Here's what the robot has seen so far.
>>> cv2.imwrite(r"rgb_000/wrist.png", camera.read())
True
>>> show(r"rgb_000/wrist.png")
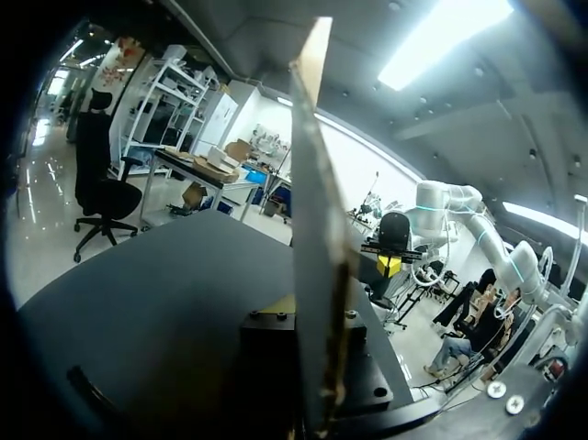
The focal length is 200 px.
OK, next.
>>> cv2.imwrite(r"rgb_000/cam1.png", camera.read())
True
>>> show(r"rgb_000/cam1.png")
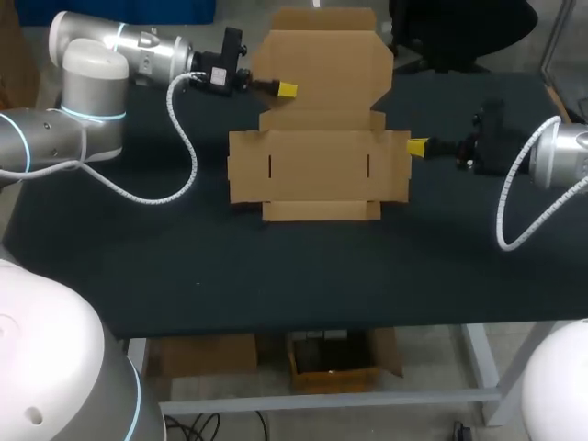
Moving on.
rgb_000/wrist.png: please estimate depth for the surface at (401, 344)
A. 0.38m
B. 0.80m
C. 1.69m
C

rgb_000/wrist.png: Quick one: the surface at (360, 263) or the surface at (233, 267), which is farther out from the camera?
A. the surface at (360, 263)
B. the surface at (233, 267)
A

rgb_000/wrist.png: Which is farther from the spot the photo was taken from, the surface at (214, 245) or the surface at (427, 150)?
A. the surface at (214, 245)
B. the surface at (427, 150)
B

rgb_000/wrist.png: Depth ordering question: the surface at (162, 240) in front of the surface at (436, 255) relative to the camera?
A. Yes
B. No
A

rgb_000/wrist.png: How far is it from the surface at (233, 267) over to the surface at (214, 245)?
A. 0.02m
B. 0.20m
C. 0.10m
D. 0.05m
C

